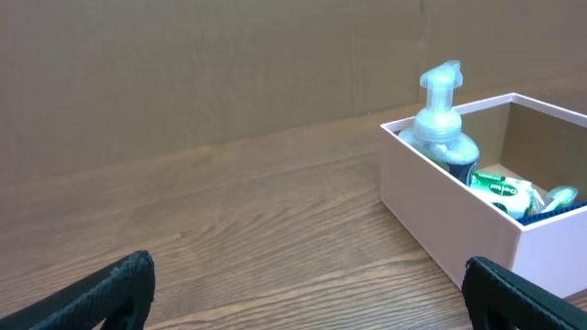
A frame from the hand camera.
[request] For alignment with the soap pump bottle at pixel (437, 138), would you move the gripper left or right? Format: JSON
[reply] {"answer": "right"}
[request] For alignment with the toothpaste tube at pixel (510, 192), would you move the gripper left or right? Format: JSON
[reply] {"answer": "right"}
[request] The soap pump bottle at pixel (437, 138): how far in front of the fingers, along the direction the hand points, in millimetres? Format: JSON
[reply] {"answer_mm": 195}
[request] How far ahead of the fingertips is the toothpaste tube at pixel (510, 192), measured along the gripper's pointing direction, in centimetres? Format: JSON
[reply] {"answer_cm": 21.5}
